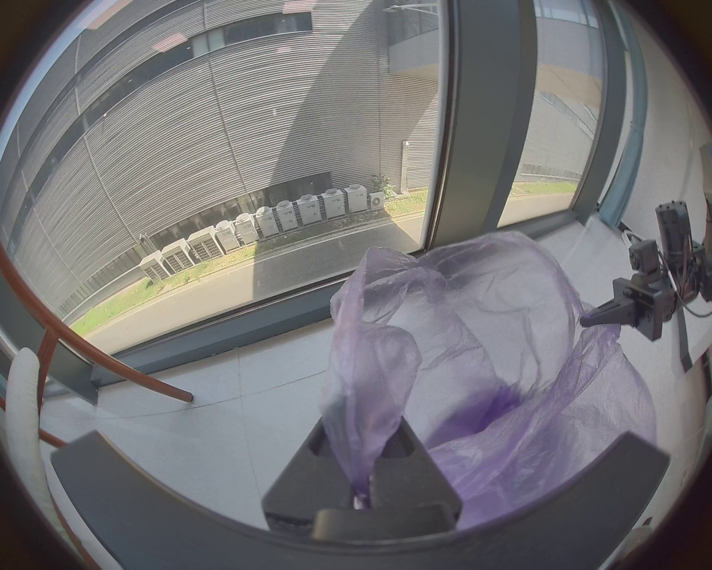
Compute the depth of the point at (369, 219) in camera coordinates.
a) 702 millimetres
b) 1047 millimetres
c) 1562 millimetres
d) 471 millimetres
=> d
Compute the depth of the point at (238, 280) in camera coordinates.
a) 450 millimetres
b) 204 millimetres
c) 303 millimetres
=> a
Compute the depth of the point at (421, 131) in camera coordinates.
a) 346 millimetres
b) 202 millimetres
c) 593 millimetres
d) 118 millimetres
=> a
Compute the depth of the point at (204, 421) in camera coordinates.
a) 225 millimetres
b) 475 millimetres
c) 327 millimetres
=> c
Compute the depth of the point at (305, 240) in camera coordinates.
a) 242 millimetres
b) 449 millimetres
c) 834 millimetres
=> b
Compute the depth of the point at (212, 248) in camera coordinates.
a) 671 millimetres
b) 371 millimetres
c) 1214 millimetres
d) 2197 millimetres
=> b
